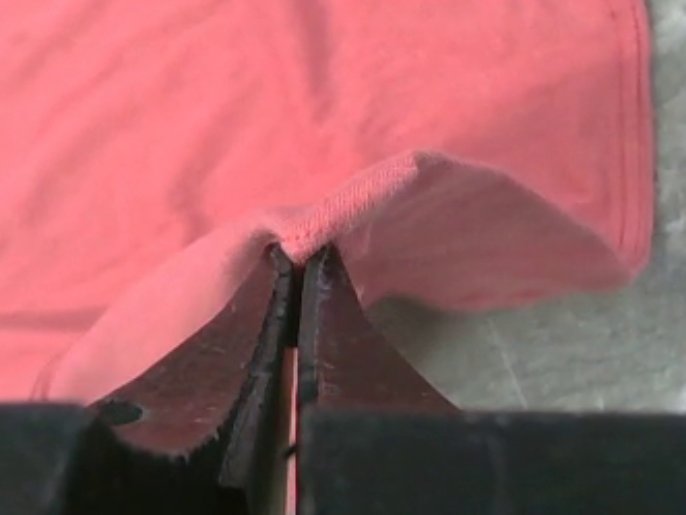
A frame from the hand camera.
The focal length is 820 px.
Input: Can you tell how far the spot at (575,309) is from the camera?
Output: 30.5 cm
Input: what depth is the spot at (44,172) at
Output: 37.1 cm
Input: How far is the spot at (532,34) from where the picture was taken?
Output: 31.6 cm
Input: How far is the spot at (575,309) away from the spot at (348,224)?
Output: 17.8 cm
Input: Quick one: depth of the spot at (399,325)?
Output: 32.2 cm
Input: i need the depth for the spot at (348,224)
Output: 15.1 cm
